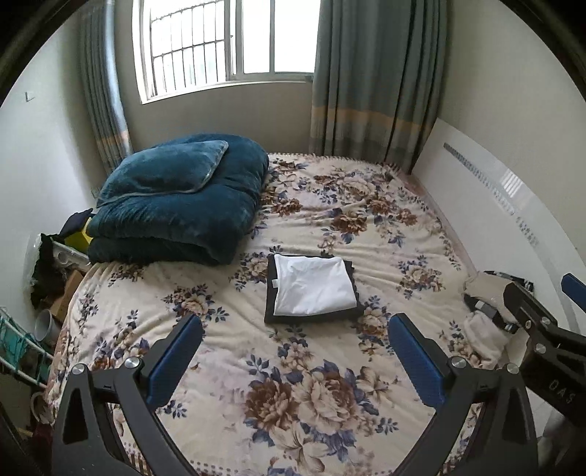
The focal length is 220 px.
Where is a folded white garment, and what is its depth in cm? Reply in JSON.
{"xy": [314, 285], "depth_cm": 66.2}
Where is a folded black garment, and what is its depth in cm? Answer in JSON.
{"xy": [272, 293], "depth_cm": 66.9}
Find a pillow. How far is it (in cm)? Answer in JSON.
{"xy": [168, 168], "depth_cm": 75.5}
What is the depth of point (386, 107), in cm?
117.2
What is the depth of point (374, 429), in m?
0.407
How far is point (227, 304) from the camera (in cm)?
65.4
